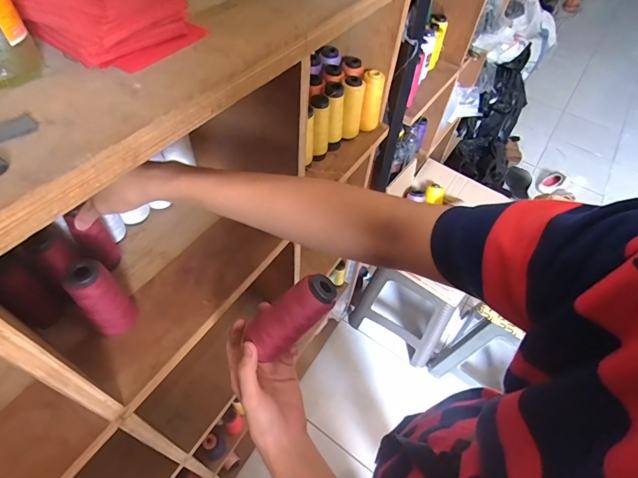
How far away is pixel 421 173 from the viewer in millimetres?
1119

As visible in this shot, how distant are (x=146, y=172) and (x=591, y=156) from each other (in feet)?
9.162

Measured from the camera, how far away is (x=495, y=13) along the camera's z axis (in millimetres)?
1065

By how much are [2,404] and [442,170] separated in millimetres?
1072

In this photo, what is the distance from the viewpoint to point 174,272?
0.505 m

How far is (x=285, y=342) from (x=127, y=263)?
0.282 meters

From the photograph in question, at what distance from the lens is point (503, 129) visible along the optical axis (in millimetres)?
1825

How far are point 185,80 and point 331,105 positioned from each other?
359mm

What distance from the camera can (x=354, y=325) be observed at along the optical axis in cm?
150.9

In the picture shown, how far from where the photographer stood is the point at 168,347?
449mm

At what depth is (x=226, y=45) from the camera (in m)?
0.323

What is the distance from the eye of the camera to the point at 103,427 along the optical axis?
0.396 meters

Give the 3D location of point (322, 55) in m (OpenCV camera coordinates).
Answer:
(0.007, -0.337, 0.681)

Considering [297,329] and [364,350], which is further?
[364,350]

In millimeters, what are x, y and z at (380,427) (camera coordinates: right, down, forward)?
(229, 701, 1372)

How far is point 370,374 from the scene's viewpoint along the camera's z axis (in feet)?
4.729

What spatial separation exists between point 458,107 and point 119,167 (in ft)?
4.563

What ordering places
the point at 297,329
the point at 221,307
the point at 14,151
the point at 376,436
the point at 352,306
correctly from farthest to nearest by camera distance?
the point at 352,306 → the point at 376,436 → the point at 221,307 → the point at 297,329 → the point at 14,151

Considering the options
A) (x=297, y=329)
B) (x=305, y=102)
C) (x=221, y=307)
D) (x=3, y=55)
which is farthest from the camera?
(x=221, y=307)

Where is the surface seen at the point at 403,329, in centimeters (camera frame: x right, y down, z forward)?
(30.9, 33.2, 135.2)

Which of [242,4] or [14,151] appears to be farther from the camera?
[242,4]

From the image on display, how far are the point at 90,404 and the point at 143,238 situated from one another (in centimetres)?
24.7

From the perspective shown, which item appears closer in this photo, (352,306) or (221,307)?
(221,307)
